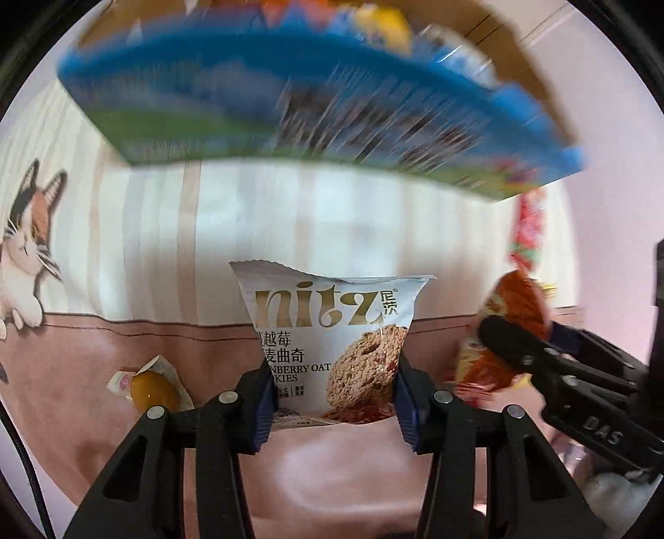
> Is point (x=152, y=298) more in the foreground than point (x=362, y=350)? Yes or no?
No.
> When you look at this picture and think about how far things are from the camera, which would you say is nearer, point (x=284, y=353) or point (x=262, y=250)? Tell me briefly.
Of point (x=284, y=353) and point (x=262, y=250), the lower depth value goes to point (x=284, y=353).
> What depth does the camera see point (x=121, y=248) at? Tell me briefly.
Looking through the camera, point (x=121, y=248) is about 0.15 metres away.
